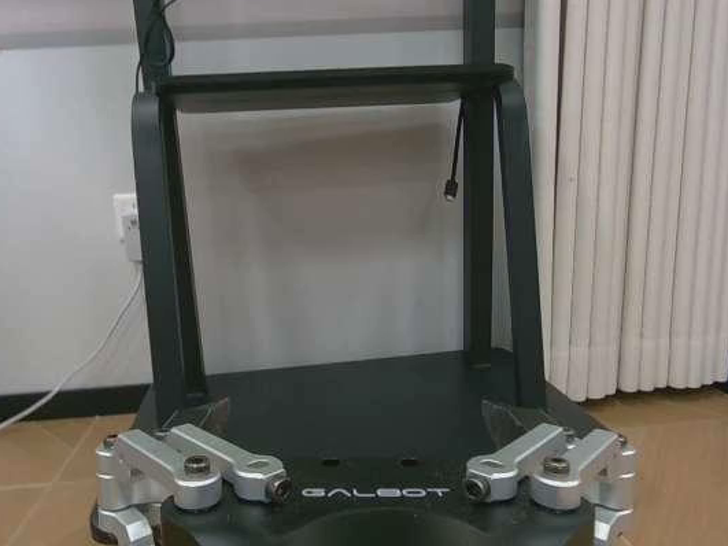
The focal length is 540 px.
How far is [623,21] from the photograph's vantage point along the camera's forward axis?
2.871 feet

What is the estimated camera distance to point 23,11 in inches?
34.11

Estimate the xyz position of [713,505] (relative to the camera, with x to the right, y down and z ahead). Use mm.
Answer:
(478, 319, 750)

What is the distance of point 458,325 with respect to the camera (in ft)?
3.608

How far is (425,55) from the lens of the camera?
3.196 ft

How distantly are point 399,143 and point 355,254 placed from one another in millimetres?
222

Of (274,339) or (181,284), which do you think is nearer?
(181,284)

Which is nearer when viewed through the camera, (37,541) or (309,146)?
(37,541)

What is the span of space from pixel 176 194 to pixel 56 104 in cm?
29.8

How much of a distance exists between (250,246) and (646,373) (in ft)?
2.529

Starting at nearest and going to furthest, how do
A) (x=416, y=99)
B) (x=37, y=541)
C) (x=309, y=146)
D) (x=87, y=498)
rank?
(x=37, y=541)
(x=87, y=498)
(x=416, y=99)
(x=309, y=146)

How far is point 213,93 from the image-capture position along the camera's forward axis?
2.241 ft

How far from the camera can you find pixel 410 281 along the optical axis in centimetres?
106.5

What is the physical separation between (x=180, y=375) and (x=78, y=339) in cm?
40.8

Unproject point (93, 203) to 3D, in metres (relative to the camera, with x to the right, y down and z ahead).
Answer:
(-0.491, -0.126, 0.946)

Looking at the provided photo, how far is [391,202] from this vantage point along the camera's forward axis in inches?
40.37

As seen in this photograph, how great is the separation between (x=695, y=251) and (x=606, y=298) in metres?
0.176

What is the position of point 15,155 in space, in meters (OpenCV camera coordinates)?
(-0.615, -0.208, 0.910)

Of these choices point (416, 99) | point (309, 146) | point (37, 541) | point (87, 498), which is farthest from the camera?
point (309, 146)

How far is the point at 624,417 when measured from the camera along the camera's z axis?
3.222 feet

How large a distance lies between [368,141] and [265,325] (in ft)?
1.314

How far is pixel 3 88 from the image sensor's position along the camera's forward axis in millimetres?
885
